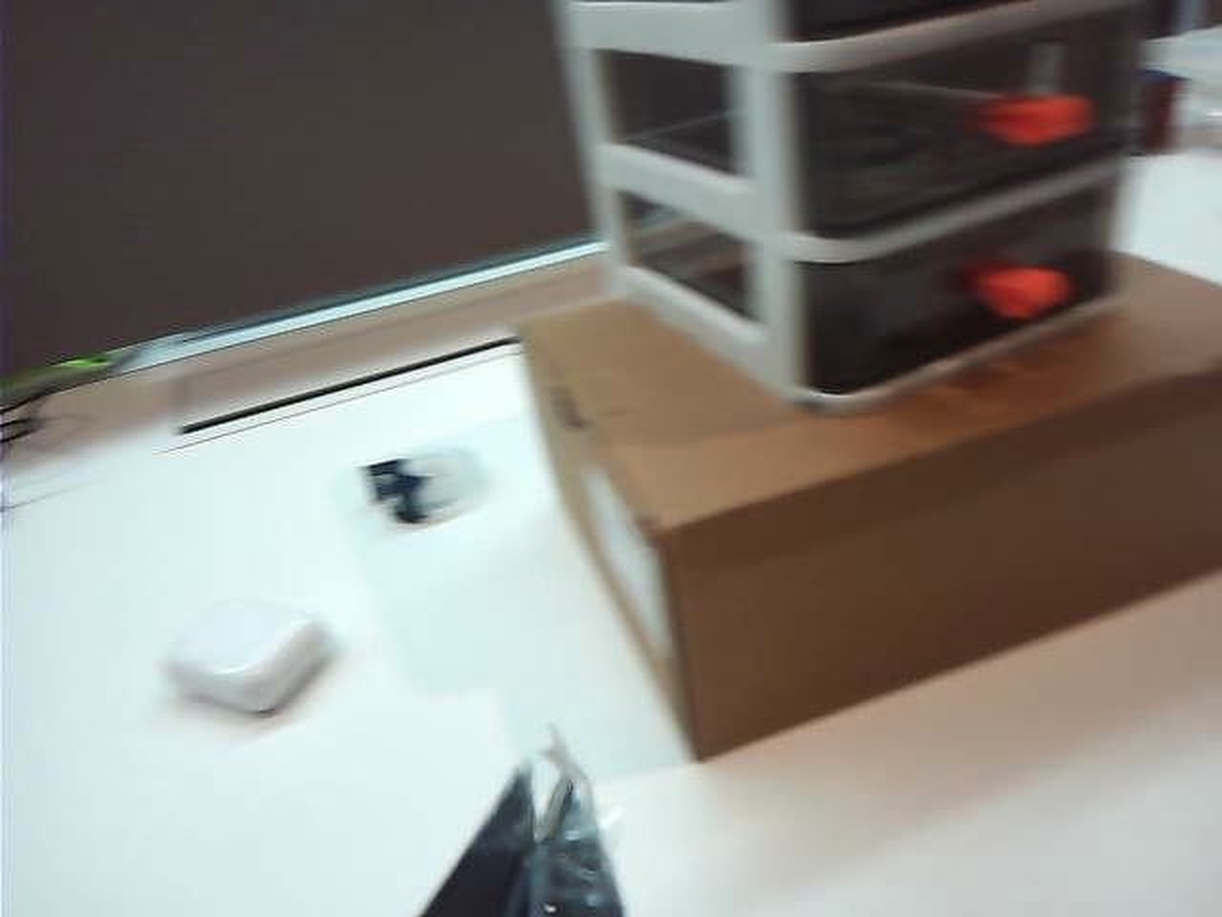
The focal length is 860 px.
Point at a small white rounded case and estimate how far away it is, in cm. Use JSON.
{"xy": [251, 656], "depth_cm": 30.9}
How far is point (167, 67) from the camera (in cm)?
54.4
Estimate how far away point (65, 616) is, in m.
0.38
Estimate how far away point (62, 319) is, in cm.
59.1
